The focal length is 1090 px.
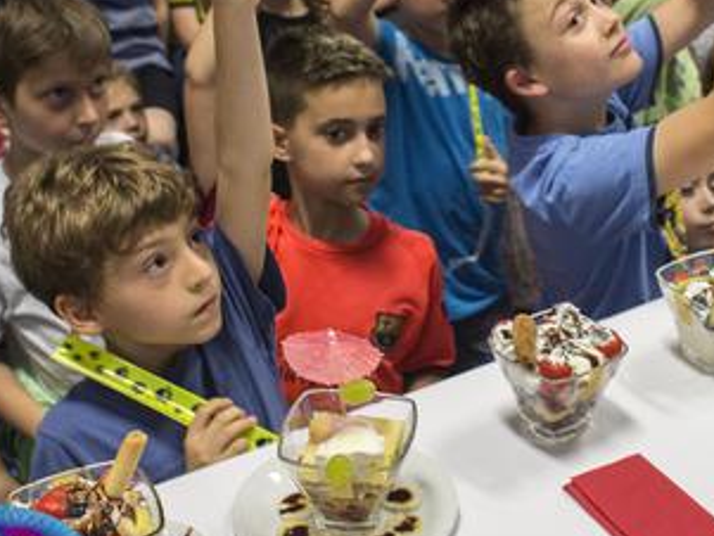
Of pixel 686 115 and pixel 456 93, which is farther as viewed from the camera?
pixel 456 93

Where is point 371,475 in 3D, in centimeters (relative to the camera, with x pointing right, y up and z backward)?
(2, -21, -114)

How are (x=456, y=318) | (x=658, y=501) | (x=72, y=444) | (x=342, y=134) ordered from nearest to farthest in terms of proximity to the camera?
(x=658, y=501), (x=72, y=444), (x=342, y=134), (x=456, y=318)

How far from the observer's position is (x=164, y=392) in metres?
1.44

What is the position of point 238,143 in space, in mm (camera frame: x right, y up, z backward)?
(-166, 179, -1573)

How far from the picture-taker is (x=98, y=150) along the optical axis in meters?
1.54

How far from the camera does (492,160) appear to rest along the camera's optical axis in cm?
230

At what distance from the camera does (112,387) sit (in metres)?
1.43

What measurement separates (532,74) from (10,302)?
982 millimetres

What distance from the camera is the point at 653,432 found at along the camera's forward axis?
1.30 m

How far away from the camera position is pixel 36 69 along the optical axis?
2021 mm

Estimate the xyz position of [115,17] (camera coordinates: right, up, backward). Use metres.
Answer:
(-0.74, 0.78, -3.44)

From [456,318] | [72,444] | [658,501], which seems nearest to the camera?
[658,501]

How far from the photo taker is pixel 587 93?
1.65m

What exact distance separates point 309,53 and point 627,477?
1.03m

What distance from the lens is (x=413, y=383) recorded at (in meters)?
2.10

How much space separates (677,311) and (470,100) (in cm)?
114

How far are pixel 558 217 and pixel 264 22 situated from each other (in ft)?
3.97

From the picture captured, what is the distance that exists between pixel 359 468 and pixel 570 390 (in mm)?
264

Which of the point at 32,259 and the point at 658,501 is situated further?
the point at 32,259

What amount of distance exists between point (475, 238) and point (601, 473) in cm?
130

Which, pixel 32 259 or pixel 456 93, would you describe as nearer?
pixel 32 259

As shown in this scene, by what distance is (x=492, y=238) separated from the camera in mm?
2418
